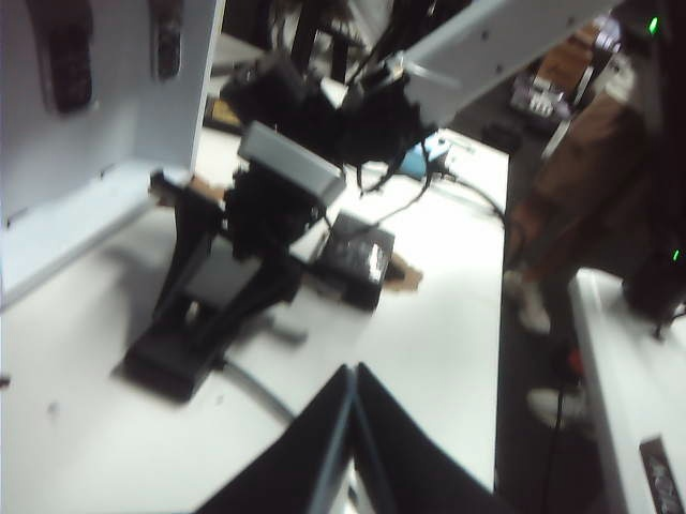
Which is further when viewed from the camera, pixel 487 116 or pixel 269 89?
pixel 487 116

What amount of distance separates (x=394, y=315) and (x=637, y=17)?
31.4 cm

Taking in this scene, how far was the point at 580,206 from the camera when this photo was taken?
1.353 m

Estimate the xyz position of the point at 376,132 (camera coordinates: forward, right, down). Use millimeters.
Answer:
(379, 19, -99)

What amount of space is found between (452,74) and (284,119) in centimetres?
13.2

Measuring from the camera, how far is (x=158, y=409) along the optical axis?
326mm

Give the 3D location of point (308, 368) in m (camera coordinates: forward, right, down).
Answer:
(0.386, -0.035, 0.088)

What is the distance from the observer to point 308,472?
0.061 metres

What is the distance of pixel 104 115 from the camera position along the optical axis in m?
0.420

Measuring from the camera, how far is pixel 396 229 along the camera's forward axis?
1.943 feet

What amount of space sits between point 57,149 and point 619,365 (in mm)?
574

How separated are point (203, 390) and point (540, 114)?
373.5cm

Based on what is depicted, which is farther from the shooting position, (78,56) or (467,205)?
(467,205)

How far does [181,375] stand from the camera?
323mm

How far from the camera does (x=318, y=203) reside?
0.345 meters

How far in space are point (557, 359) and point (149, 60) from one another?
1524mm

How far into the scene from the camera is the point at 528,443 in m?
1.324

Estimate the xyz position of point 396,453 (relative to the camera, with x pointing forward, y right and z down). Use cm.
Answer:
(6.8, 0.6, 2.7)

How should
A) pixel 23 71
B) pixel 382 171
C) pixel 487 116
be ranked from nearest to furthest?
pixel 23 71 → pixel 382 171 → pixel 487 116

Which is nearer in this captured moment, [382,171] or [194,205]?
[194,205]

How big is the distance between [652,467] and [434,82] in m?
0.378

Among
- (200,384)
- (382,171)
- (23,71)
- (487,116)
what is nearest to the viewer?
(23,71)

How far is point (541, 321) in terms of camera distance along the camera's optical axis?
1620 millimetres
